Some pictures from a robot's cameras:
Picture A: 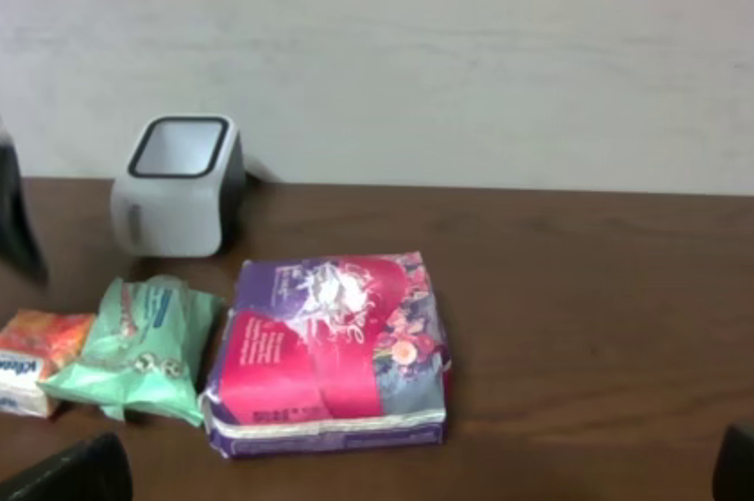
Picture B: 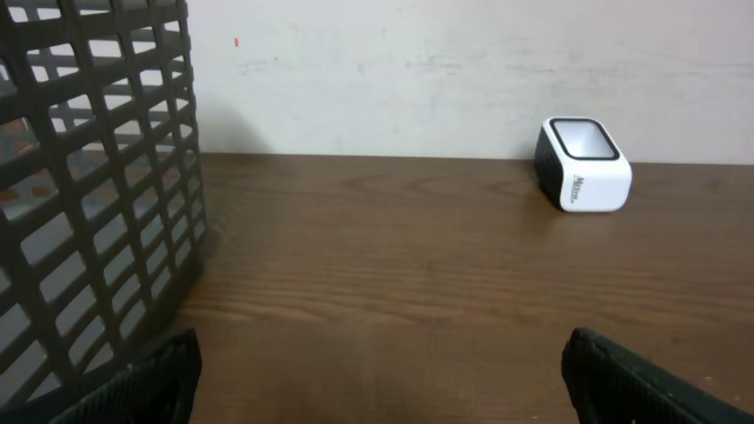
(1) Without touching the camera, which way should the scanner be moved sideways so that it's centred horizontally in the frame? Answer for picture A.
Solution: Right.
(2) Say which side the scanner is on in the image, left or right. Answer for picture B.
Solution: Right.
